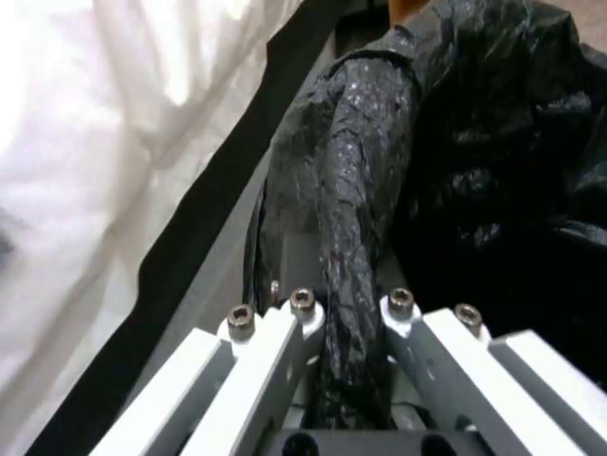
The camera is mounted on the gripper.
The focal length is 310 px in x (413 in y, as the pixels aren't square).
pixel (55, 166) depth (centimeters) = 20
range to pixel (407, 335) (centimeters) = 9
camera range to pixel (195, 370) (centimeters) = 8
farther-by pixel (140, 361) vs pixel (332, 314) (centimeters) = 23
depth at pixel (90, 149) (centimeters) = 22
camera-to-pixel (379, 167) distance (centimeters) = 11
distance pixel (332, 314) to pixel (90, 149) (centimeters) = 21
